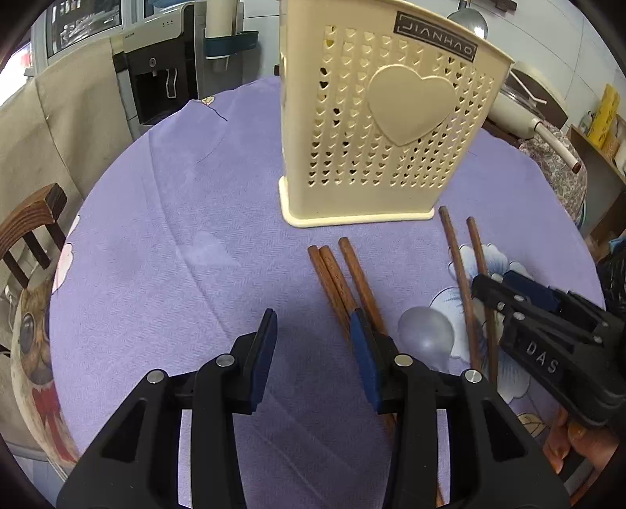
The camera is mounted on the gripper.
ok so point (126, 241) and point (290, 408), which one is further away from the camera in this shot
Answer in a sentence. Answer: Of point (126, 241) and point (290, 408), the one farther from the camera is point (126, 241).
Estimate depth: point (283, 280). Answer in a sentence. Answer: As far as I can tell, point (283, 280) is 147 mm from the camera.
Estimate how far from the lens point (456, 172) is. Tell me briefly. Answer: Point (456, 172) sits 251 mm from the camera.
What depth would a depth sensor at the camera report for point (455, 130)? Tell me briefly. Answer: The range from the camera to point (455, 130) is 120 mm.
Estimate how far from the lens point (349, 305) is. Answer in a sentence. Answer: Seen from the camera, point (349, 305) lies at a depth of 137 mm.
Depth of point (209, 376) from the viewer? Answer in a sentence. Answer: Relative to the camera, point (209, 376) sits at a depth of 63 mm.
